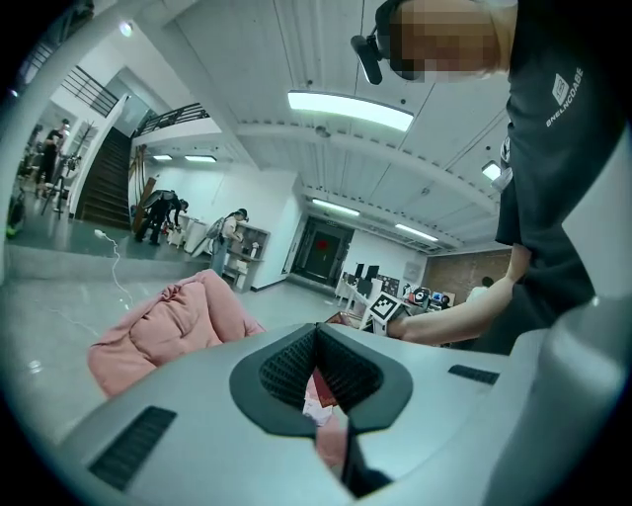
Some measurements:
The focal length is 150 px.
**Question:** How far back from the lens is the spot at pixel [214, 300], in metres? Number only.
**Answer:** 0.52

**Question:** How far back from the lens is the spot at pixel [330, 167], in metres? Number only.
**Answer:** 2.96

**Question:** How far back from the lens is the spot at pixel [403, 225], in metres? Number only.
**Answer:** 3.60

